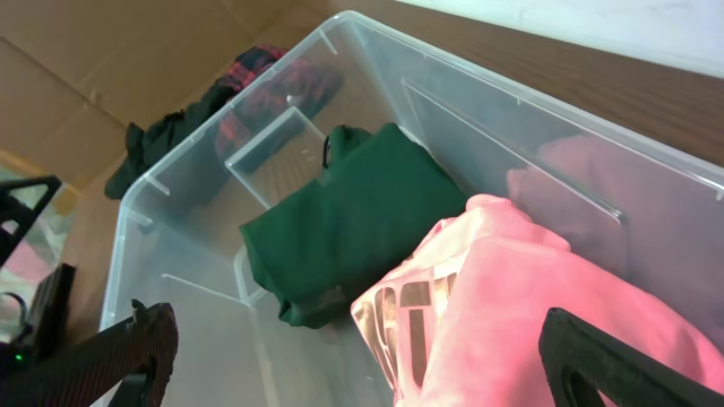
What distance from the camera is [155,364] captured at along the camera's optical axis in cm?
8.5

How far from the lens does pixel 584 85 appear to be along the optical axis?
31.6 cm

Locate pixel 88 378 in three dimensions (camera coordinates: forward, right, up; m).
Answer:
(0.065, -0.048, -0.031)

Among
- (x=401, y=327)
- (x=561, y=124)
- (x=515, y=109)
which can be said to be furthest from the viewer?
(x=401, y=327)

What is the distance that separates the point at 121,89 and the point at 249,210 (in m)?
0.701

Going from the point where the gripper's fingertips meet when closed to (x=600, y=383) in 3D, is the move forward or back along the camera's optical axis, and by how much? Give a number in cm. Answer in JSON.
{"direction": "back", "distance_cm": 2.1}

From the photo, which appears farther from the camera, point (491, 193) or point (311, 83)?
point (311, 83)

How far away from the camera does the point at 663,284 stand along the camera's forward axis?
0.159 m

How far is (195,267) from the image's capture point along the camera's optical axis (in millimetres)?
345

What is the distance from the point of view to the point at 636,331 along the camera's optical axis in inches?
6.09

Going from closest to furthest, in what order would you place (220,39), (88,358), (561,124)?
(88,358), (561,124), (220,39)

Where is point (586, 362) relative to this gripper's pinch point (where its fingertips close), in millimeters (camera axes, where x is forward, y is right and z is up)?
(-17, 49, 1)

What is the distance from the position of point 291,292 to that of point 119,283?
0.409 feet

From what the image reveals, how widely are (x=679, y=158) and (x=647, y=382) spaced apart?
3.38 inches

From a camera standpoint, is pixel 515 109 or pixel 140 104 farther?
pixel 140 104

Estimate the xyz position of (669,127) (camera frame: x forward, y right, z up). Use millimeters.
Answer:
(258, 220, 53)

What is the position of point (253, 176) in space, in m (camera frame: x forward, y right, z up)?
(0.369, -0.105, 0.025)

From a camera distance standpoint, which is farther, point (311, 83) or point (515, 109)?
point (311, 83)

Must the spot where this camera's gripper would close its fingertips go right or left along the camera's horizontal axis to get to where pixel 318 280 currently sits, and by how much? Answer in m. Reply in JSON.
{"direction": "left", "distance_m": 0.029}

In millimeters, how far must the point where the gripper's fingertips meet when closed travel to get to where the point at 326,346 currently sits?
218

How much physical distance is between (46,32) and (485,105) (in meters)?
0.956

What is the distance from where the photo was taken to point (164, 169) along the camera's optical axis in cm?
34.1

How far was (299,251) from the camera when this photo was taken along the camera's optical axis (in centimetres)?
27.6

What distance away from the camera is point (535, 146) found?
17.5 cm

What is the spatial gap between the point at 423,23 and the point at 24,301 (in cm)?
75.0

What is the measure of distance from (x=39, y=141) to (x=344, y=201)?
92.6 cm

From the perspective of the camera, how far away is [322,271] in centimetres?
26.5
